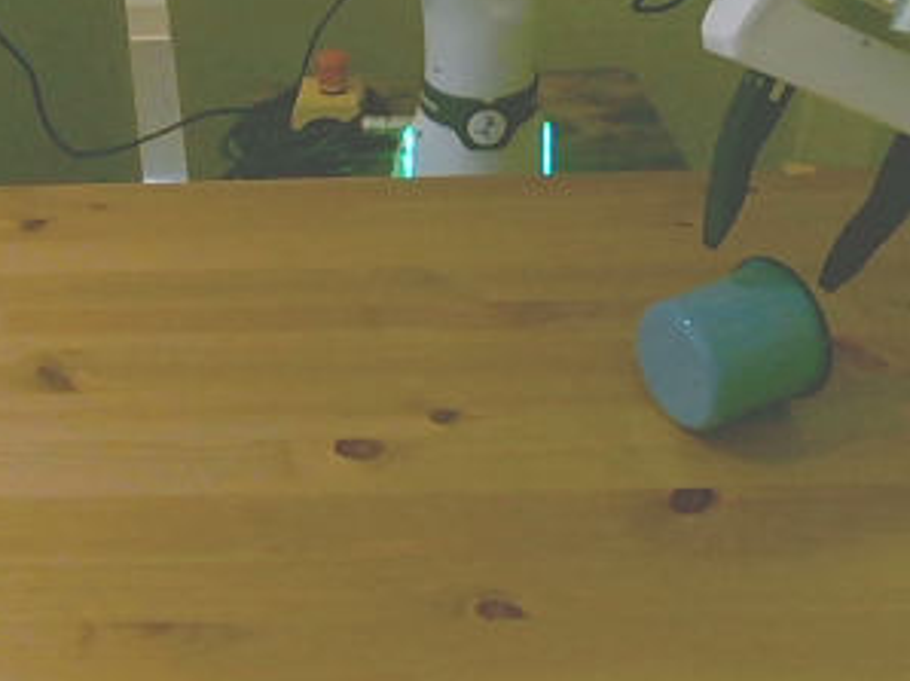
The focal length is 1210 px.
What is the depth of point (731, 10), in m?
0.639
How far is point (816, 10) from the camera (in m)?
0.641
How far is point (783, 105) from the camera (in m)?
0.663
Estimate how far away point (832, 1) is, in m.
0.643
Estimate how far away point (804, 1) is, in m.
0.638
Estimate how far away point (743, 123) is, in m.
0.671
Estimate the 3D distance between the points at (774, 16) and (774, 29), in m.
0.006
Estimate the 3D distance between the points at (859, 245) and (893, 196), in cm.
3.3
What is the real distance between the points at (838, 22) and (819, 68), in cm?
2.5
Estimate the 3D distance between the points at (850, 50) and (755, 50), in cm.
5.5
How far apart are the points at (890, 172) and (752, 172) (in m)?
0.089
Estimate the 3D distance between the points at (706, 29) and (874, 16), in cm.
8.8
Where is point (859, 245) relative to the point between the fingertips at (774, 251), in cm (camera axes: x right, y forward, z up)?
4.8, -0.5, 0.3
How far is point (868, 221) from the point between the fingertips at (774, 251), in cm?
5.5
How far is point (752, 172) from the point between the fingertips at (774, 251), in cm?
5.9
